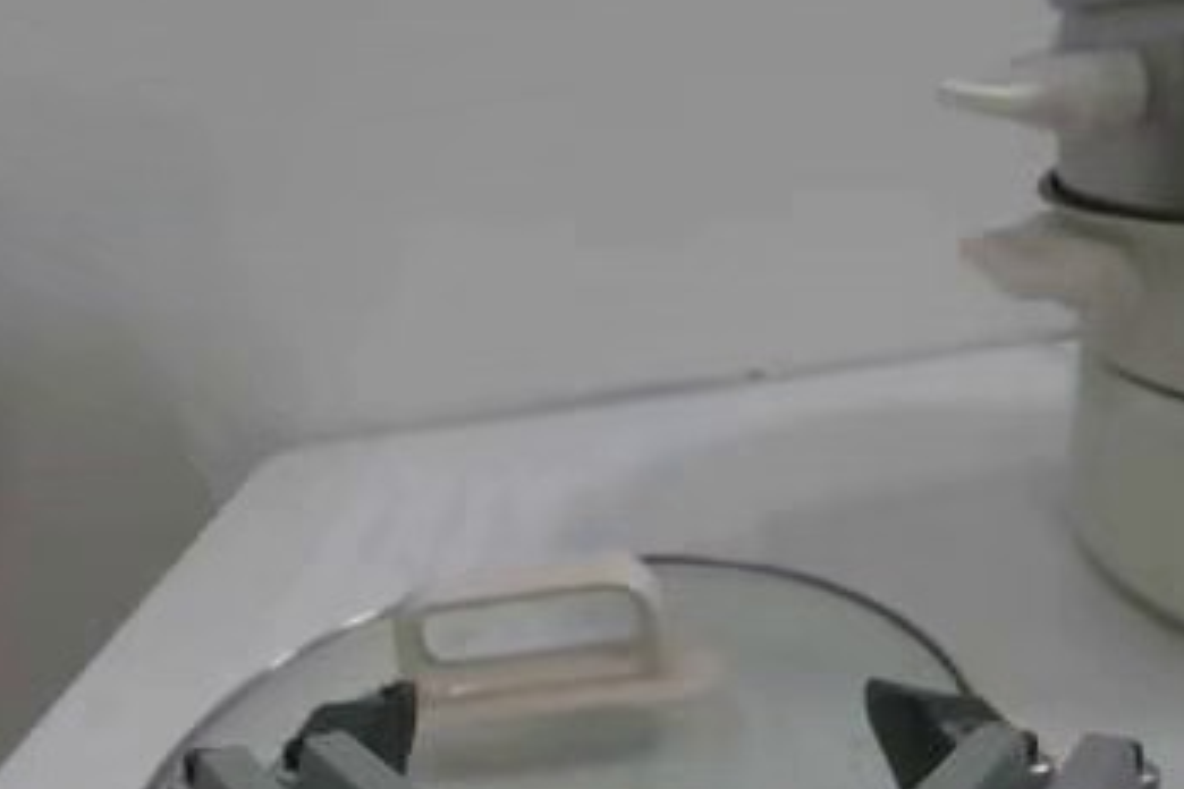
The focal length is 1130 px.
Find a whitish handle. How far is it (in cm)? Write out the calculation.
Position in the image: (1076, 90)
Edge pixels: (940, 93), (1148, 93)
Size in the image = 1148 - 940 = 208 px
Physical size ≈ 7.0 cm
Distance = focal length × physical size / size in the image = 1130 × 7.0 / 208 = 38.0 cm
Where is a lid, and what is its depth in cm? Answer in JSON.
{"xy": [767, 739], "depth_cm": 37.7}
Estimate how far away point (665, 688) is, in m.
0.36
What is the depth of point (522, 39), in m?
0.70
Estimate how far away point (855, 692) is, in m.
0.39
